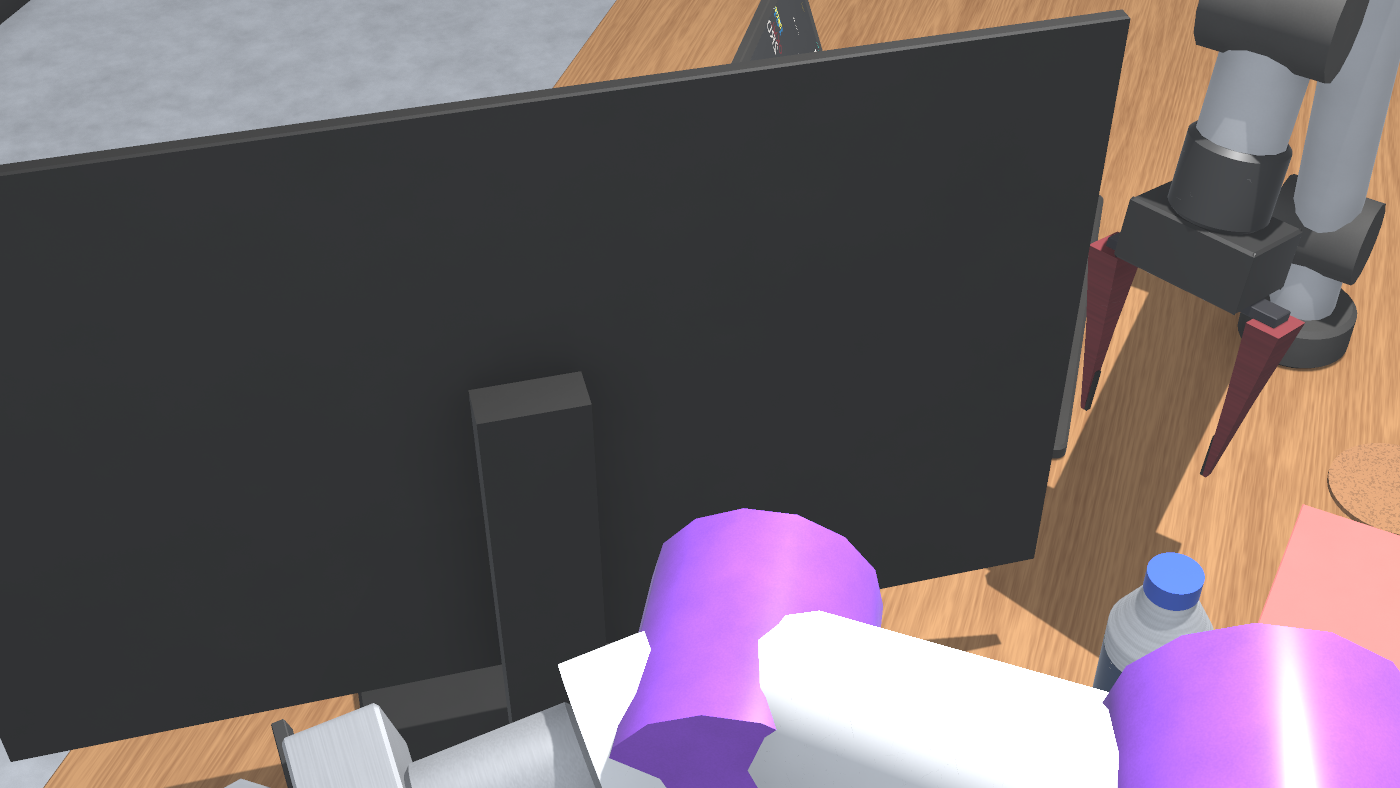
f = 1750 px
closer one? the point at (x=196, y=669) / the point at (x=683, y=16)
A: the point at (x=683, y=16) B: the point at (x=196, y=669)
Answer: B: the point at (x=196, y=669)
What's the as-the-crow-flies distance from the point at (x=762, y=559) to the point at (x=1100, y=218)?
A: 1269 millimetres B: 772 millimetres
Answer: B: 772 millimetres
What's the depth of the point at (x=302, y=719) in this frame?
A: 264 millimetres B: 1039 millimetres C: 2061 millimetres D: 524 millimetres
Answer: B: 1039 millimetres
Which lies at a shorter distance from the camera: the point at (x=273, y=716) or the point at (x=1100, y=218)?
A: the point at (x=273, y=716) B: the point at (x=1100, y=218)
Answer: A: the point at (x=273, y=716)
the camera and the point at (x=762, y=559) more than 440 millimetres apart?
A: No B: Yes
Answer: B: Yes
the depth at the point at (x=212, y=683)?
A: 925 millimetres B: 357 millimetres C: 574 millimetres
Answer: A: 925 millimetres
